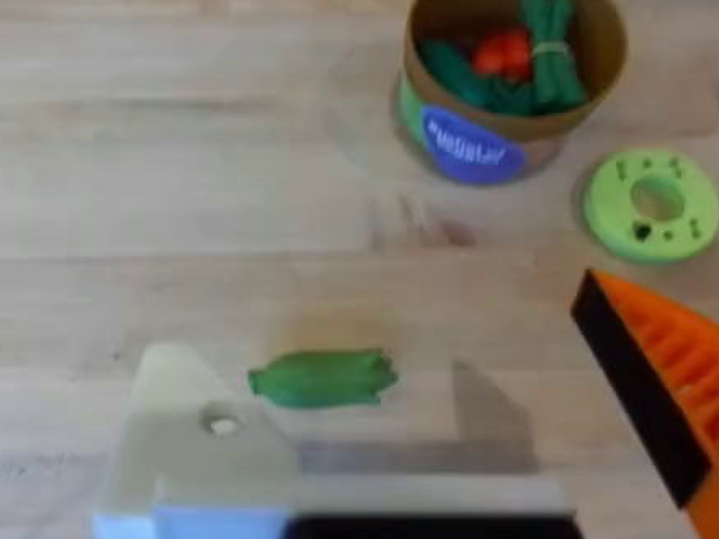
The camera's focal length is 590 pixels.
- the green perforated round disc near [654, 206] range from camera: 45.6 centimetres
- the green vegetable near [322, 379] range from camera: 36.4 centimetres
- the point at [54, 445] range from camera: 36.8 centimetres
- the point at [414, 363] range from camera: 40.5 centimetres
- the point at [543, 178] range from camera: 46.1 centimetres
